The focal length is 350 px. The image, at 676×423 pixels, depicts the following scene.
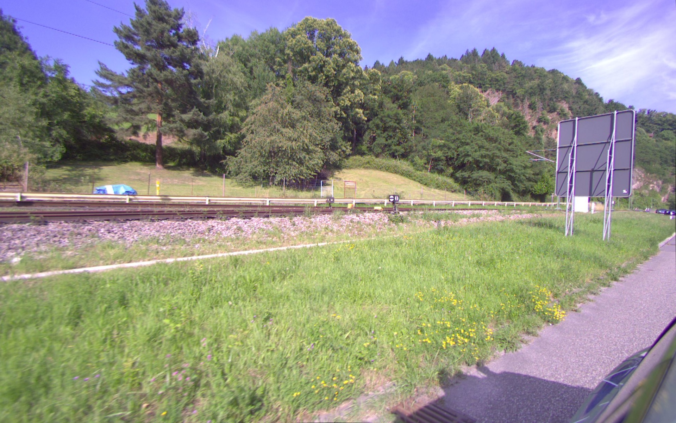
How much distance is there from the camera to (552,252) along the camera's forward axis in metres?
8.53

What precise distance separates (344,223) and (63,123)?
3270 cm

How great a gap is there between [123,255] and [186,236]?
1803 mm

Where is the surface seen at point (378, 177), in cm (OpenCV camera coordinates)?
(744, -483, 5823)

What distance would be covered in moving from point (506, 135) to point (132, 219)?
196ft

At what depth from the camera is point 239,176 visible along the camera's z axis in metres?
36.8

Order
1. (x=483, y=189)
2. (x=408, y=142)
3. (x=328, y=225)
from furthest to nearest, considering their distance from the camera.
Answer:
(x=408, y=142) → (x=483, y=189) → (x=328, y=225)

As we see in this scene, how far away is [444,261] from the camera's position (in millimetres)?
6796

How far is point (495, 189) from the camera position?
56.6m

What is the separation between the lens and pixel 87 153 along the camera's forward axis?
36629 millimetres

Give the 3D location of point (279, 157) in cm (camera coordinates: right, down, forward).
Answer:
(-582, -520, 3763)

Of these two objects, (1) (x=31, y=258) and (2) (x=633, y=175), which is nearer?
(1) (x=31, y=258)

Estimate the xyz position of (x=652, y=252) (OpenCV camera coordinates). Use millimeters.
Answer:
(10191, 1370, 11168)

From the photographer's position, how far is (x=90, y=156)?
36.8m

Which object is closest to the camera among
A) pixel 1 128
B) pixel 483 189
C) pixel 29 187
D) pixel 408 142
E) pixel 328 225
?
pixel 328 225

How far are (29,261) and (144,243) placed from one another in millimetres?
1915

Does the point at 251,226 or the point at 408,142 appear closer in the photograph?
the point at 251,226

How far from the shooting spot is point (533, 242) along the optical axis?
9.15m

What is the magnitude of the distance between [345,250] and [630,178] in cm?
1174

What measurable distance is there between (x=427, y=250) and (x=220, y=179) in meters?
35.0

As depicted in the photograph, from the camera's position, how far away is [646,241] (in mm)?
12796

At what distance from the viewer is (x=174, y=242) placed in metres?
7.25
